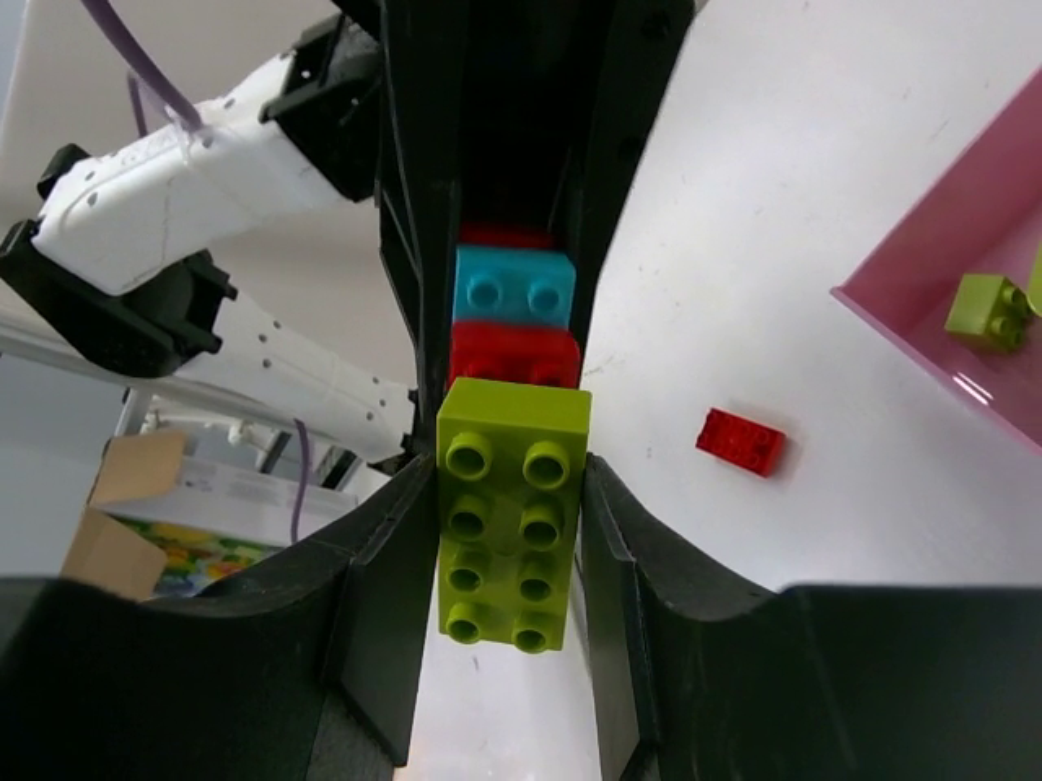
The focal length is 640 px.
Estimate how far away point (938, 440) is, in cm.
34.1
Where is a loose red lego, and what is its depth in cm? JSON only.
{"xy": [741, 441], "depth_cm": 42.7}
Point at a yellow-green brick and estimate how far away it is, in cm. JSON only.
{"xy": [513, 513], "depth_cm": 13.7}
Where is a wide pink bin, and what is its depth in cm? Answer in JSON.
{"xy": [945, 213], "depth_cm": 32.4}
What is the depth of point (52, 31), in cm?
58.5
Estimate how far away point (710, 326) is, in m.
0.51
